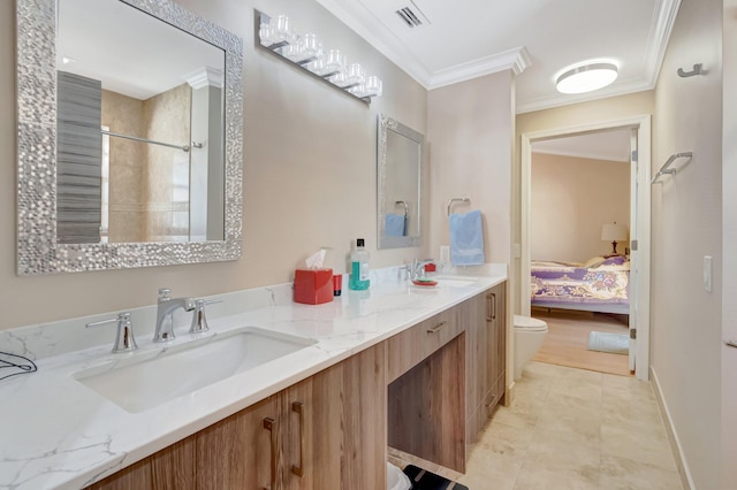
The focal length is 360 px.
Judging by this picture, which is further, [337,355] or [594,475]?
[594,475]

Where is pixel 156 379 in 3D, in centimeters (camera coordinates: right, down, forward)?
(-54, 34, 92)

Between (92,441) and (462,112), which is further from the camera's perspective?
(462,112)

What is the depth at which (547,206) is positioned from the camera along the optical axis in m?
6.57

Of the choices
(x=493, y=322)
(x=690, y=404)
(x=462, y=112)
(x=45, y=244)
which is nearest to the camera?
(x=45, y=244)

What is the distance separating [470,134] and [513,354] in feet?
5.17

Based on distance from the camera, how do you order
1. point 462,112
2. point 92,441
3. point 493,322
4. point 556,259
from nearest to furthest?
1. point 92,441
2. point 493,322
3. point 462,112
4. point 556,259

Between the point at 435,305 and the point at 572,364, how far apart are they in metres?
2.36

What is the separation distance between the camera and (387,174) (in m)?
2.22

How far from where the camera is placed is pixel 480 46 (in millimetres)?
2254

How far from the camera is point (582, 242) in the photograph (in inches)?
252

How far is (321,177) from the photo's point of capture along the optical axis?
1.72m

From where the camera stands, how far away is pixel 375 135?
213cm

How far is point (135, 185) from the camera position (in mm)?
1045

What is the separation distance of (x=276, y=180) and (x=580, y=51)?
219 cm

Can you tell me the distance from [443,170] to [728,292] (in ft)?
5.82

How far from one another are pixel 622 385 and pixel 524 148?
2.06 meters

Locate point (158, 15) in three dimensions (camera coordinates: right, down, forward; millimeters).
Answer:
(-637, -697, 1096)

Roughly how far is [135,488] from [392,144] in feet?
6.77

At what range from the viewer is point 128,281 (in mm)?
1027

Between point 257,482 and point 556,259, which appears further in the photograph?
point 556,259

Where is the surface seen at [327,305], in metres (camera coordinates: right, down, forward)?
(-0.17, 0.25, 1.48)

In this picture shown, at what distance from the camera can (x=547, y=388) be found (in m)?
2.65
